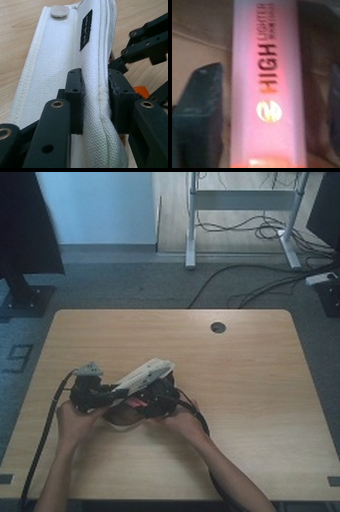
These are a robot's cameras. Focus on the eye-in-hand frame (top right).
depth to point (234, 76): 3.6 inches
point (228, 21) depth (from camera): 5.1 inches
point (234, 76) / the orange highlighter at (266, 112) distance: 0.6 inches
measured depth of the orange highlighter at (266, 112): 3.3 inches
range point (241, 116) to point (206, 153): 0.7 inches
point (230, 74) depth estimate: 4.5 inches
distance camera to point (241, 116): 3.3 inches
